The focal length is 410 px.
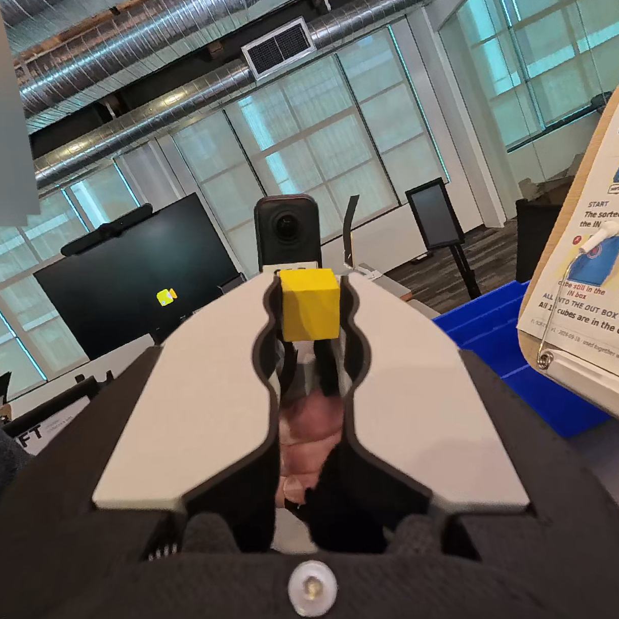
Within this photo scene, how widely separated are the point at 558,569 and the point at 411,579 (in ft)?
0.07

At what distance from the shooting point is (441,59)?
4.60 meters

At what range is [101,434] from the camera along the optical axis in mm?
74

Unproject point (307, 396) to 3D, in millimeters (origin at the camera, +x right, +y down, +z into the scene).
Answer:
(0, 48, 227)

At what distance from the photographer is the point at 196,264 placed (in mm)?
3788

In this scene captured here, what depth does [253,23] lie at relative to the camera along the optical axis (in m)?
4.19

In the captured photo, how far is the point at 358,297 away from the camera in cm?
11.3

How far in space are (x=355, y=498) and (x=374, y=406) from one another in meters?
0.02

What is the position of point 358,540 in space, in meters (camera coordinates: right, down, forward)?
(0.030, 0.138, 0.246)

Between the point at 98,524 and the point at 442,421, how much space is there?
5.9 centimetres

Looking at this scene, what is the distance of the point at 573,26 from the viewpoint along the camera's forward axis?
15.395ft

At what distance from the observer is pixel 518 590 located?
50mm

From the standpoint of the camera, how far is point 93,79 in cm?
291.9

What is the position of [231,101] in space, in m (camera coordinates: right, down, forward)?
(-0.936, -2.519, 4.903)

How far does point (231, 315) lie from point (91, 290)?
4103mm

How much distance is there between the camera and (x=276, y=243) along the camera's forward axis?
28.4 cm

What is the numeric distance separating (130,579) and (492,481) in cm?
5.4
